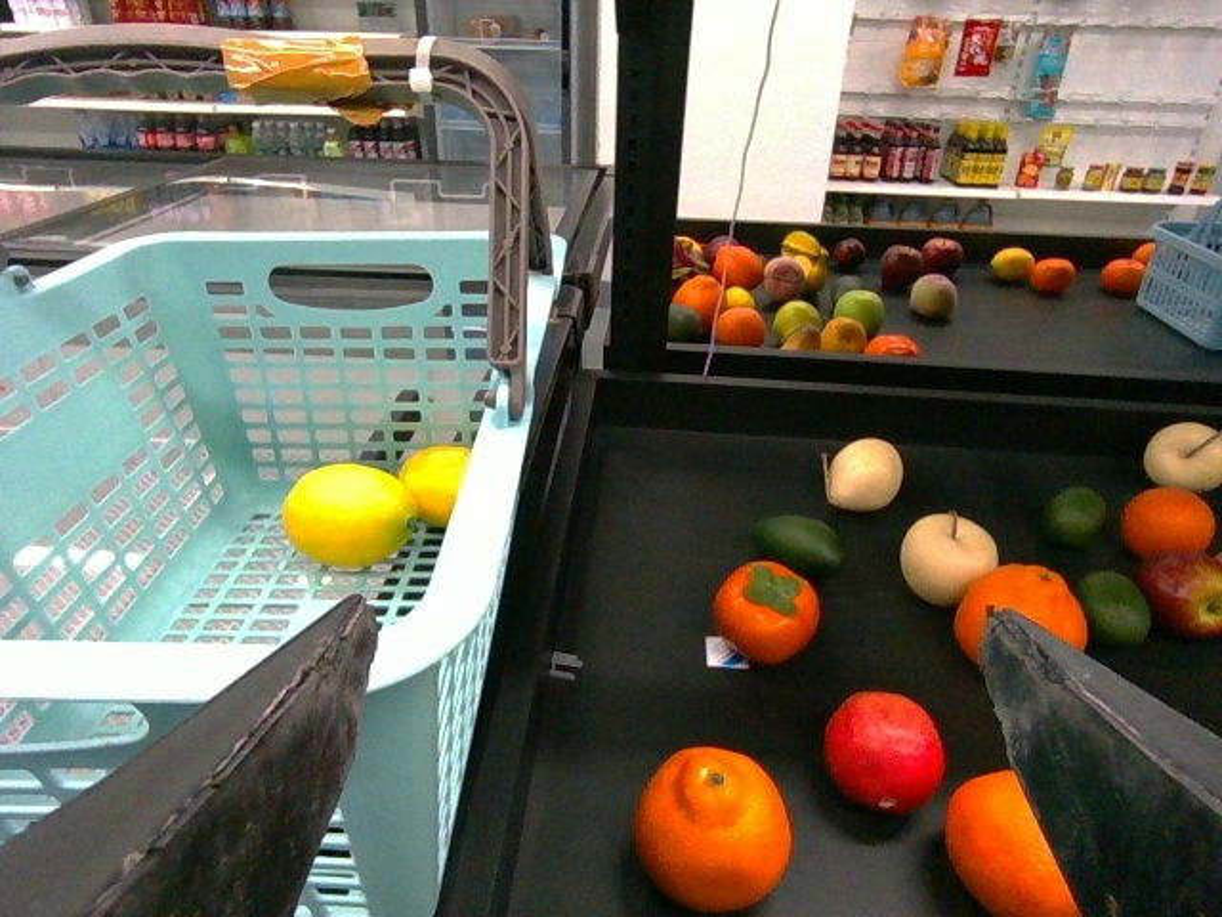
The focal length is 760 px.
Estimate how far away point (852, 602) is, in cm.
70.8
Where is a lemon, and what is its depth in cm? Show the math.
Pixel: (350, 514)
Edges: (283, 514), (415, 514)
Size in the image = 415 - 283 = 132 px
Physical size ~ 7.7 cm
Distance from the camera = focal length * physical size / size in the image = 760 * 7.7 / 132 = 44.3 cm
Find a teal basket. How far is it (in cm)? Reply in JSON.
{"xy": [172, 392], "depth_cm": 48.8}
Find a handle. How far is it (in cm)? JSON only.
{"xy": [134, 58], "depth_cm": 26.7}
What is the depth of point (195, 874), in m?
0.065
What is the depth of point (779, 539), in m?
0.727
